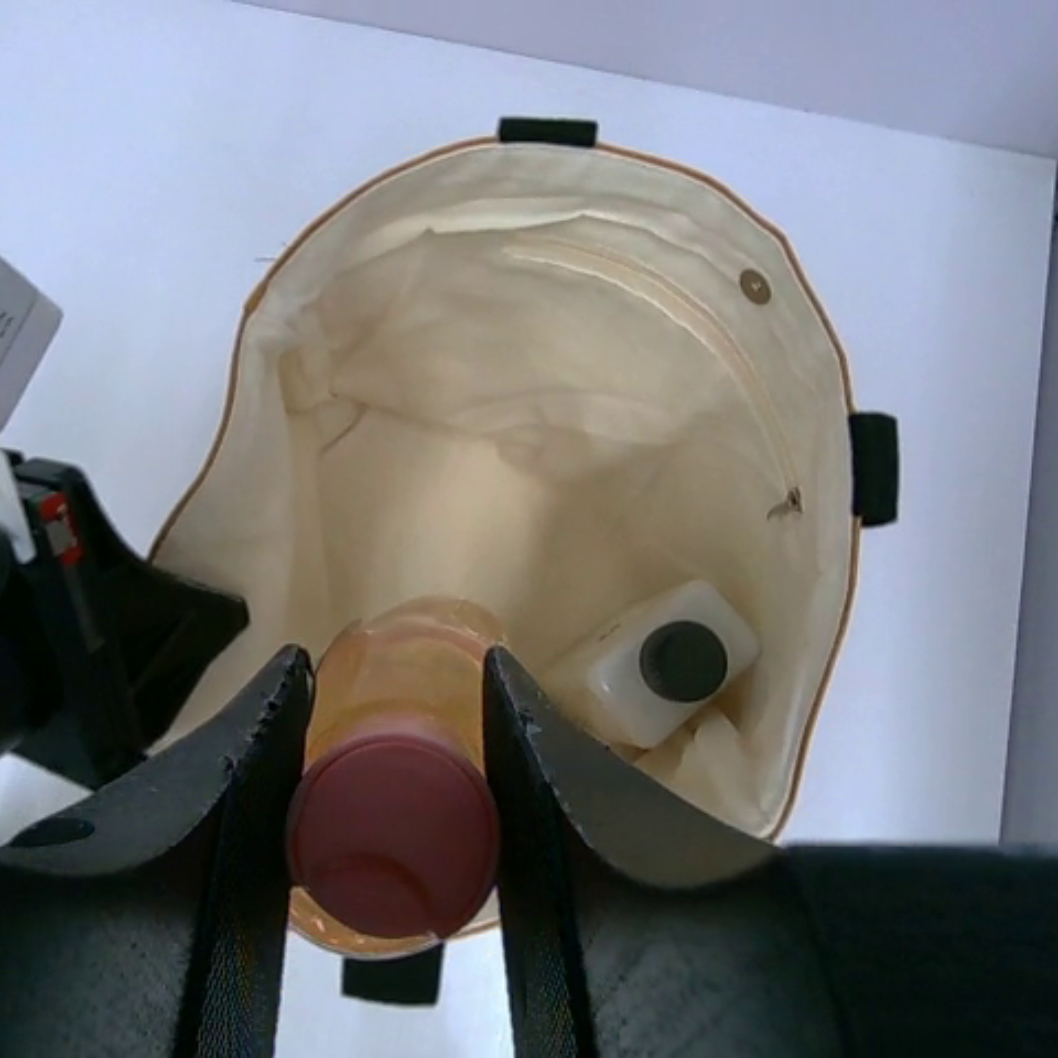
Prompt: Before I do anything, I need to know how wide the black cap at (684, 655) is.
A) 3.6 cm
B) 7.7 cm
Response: A

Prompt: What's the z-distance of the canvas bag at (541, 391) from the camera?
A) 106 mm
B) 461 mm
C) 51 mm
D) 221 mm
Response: B

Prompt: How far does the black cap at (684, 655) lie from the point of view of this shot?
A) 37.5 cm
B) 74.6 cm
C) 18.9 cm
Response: A

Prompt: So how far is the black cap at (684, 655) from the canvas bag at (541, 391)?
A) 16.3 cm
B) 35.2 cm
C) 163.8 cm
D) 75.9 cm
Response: A

